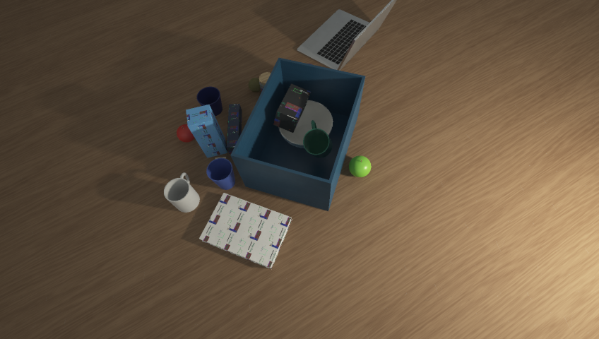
the spot at pixel (215, 236) vs the box at (234, 126), which is further away
(1) the spot at pixel (215, 236) (2) the box at (234, 126)
(2)
which is deeper the cup at (220, 172) or the laptop at (340, 37)
(1) the laptop (2) the cup
(1)
Tell me the distance from the camera to the spot at pixel (222, 235).
(1) 1009 millimeters (2) 547 millimeters (3) 160 millimeters (4) 296 millimeters
(1)
what is distance of the spot at pixel (116, 58) to the camera
(1) 684 millimeters (2) 1436 millimeters (3) 3015 millimeters (4) 6329 millimeters
(2)
what is distance of the spot at pixel (552, 103) to the camera
(1) 3275 millimeters (2) 1213 millimeters (3) 1993 millimeters
(2)
How far from the camera would you say the spot at pixel (203, 8) is?
(1) 2678 millimeters (2) 917 millimeters (3) 537 millimeters (4) 1567 millimeters
(4)
